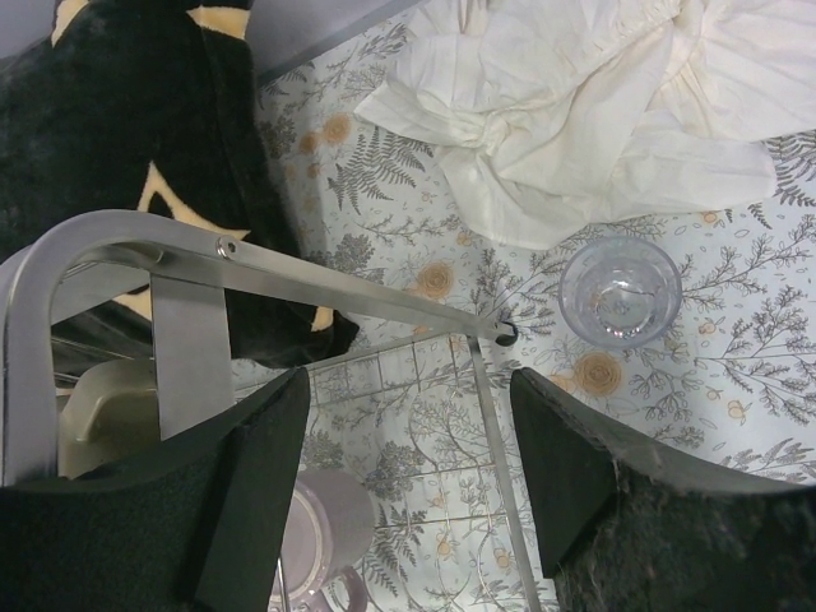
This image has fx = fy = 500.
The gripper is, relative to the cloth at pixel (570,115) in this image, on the left.
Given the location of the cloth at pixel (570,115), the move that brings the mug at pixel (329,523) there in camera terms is 19.9 cm right, 33.2 cm up and 3.3 cm forward.
